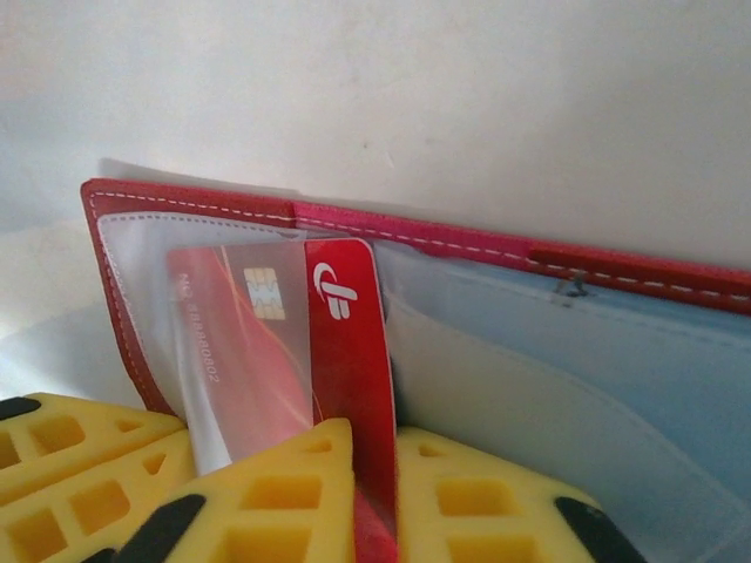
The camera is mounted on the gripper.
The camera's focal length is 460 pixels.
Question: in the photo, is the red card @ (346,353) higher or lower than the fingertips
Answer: The red card @ (346,353) is higher in the photo.

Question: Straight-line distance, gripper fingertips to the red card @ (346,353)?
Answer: The red card @ (346,353) is 2.3 centimeters away.

